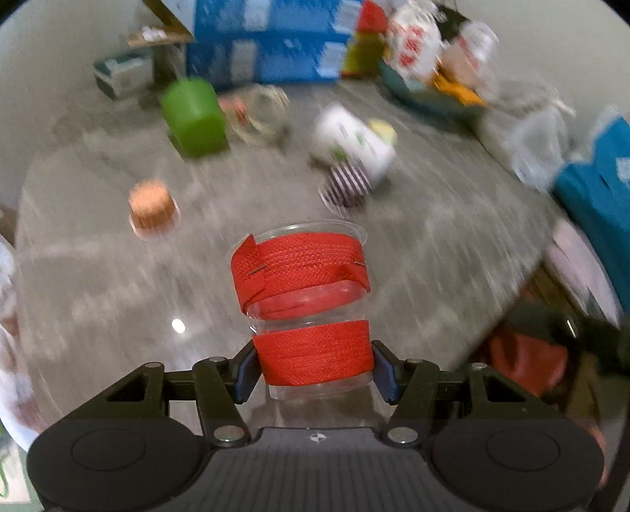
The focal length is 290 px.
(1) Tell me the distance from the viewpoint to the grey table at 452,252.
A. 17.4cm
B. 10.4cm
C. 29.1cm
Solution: C
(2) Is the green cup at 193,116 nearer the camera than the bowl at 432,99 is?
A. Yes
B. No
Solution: A
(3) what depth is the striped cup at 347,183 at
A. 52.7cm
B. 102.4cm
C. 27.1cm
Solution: C
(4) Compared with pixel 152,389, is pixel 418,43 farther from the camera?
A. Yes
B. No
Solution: A
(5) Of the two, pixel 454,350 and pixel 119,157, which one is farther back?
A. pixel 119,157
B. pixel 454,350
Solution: A
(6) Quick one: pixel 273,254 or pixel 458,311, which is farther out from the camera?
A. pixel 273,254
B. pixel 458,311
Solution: B
